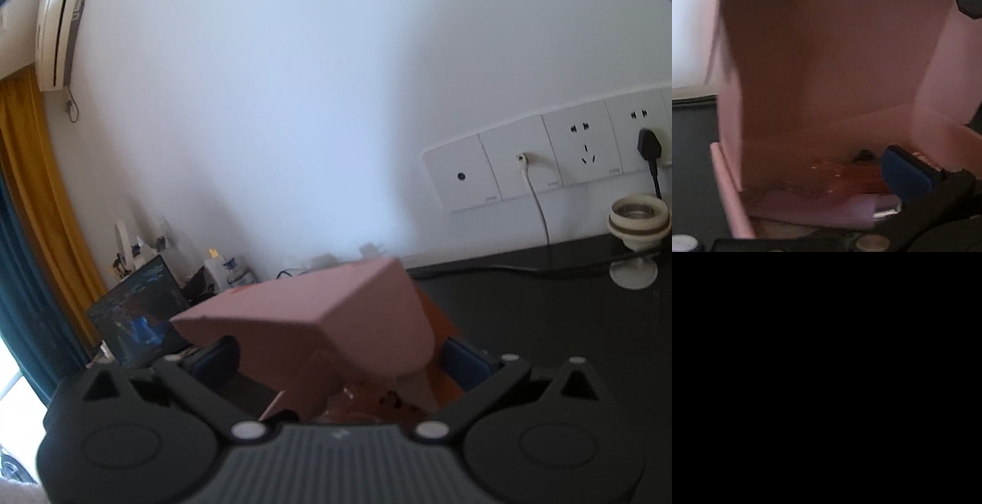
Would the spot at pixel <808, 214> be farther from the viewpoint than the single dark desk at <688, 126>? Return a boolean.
False
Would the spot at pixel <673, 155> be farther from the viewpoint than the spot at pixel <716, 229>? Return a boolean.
True
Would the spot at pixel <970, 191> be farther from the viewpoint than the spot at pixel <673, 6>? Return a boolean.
False
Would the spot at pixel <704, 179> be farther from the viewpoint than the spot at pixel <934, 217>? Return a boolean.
True
